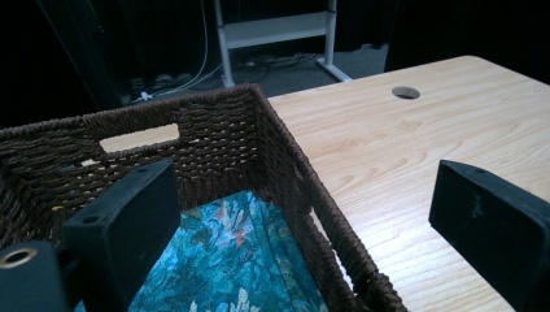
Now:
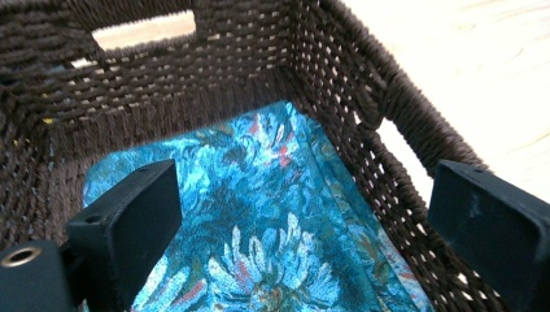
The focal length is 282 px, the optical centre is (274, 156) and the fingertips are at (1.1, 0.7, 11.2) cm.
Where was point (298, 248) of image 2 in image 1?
out of view
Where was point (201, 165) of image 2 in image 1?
[172, 245]
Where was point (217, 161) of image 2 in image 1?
[186, 242]
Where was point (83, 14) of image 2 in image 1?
[94, 129]
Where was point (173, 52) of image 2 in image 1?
[161, 153]
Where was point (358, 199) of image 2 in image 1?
[305, 276]
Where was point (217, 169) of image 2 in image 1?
[185, 249]
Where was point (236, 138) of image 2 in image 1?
[204, 221]
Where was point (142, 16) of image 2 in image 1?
[137, 128]
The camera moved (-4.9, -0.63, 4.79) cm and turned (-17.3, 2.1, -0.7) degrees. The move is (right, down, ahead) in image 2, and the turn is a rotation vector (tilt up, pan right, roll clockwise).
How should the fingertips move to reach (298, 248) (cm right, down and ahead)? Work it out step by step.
Same point in image 1: out of view, so can't triangulate
Depth by eye ≈ 19.5 cm
Right of the camera = (x - centre x) · depth / focal length = (298 - 274) · 19.5 / 282 = 1.7 cm
Down from the camera = (y - centre y) · depth / focal length = (248 - 156) · 19.5 / 282 = 6.4 cm
Offset = (right, down, depth) - fingertips = (1.7, 6.4, 19.5) - (1.1, 0.7, 11.2) = (0.6, 5.7, 8.3) cm
Between the fingers? no
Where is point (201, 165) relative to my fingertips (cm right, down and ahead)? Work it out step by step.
Same point in image 1: (172, 245)
Lens distortion: small
Without the rotation = (172, 245) rotated by (17.3, -2.1, 0.7) degrees = (165, 156)
Shift in x = 165 - 201 = -36 px
Pixels from centre = 165 - 274 = -109 px
Depth = (focal length · move right - pixels from centre · move ahead) / shift = (282 · (-4.9) - (-109) · 4.79) / (-36) = (-1381.8 - (-522.11)) / (-36) = -859.69 / (-36) = 23.9 cm
Right of the camera = (x - centre x) · depth / focal length = (201 - 274) · 23.9 / 282 = -6.2 cm
Down from the camera = (y - centre y) · depth / focal length = (165 - 156) · 23.9 / 282 = 0.8 cm
Offset = (right, down, depth) - fingertips = (-6.2, 0.8, 23.9) - (1.1, 0.7, 11.2) = (-7.3, 0.1, 12.7) cm
Between the fingers? no
